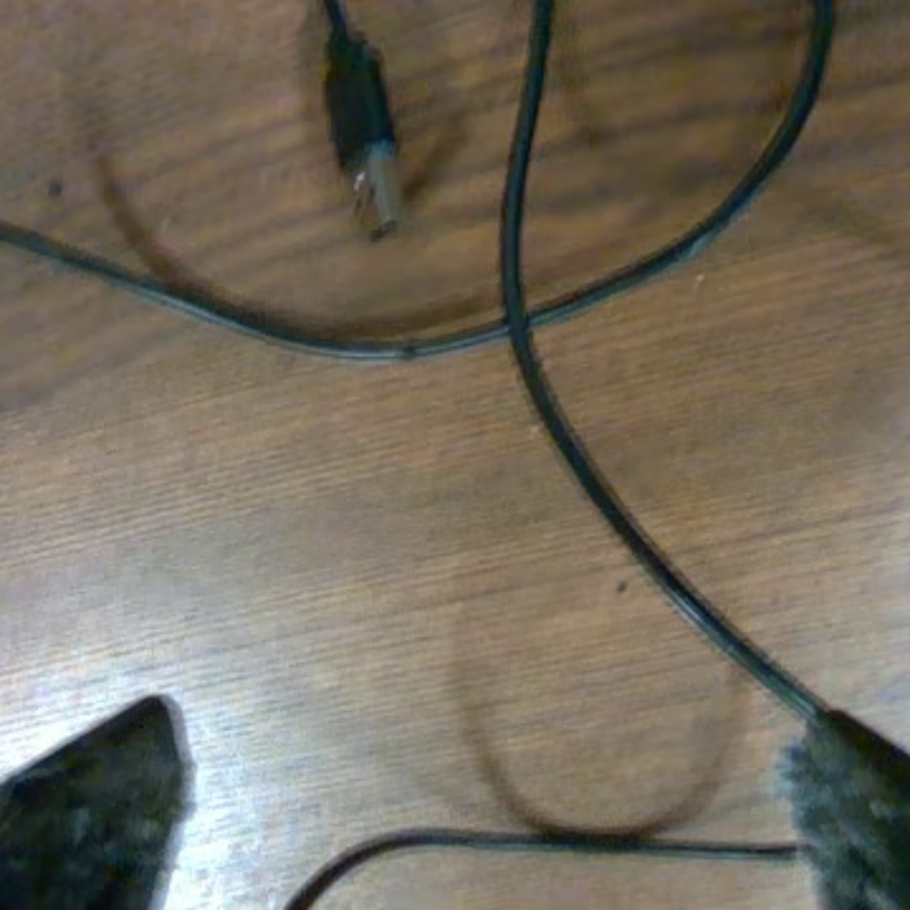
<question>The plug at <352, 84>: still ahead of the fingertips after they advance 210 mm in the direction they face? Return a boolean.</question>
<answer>False</answer>
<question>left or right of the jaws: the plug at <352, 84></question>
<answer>Left, as far as I can tell.</answer>
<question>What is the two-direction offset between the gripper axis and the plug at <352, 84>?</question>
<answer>Go 27 mm to the left and 68 mm up.</answer>
